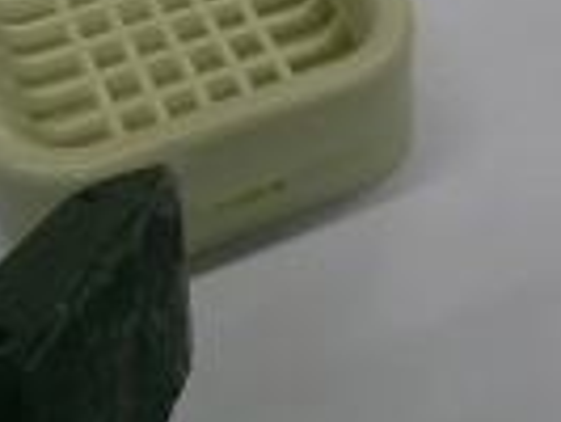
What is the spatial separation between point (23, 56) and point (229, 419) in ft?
0.28

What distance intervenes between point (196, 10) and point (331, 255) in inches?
2.38

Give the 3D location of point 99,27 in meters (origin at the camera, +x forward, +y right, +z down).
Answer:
(0.202, -0.038, -0.040)

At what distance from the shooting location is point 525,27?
21.5 centimetres

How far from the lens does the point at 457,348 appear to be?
169 millimetres

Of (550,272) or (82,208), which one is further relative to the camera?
(550,272)

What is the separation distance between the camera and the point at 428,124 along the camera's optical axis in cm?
20.0

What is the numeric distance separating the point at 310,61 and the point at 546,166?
0.06 meters

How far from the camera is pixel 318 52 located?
0.19 metres

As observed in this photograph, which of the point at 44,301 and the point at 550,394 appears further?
the point at 550,394

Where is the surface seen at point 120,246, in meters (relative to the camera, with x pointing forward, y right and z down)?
(0.085, -0.014, 0.003)

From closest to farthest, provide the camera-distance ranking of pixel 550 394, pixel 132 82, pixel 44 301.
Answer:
pixel 44 301 < pixel 550 394 < pixel 132 82

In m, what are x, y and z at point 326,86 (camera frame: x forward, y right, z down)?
(0.166, 0.009, -0.023)

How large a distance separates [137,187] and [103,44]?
106 mm

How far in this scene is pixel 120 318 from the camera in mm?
84

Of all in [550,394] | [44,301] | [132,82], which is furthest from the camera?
[132,82]

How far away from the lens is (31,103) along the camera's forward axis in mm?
183

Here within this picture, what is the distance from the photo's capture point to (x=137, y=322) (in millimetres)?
88

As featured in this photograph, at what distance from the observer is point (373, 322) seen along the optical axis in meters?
0.17

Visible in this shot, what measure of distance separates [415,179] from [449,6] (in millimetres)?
53

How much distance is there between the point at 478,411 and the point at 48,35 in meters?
0.12

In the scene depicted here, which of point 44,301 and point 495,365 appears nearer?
point 44,301

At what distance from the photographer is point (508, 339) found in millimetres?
170
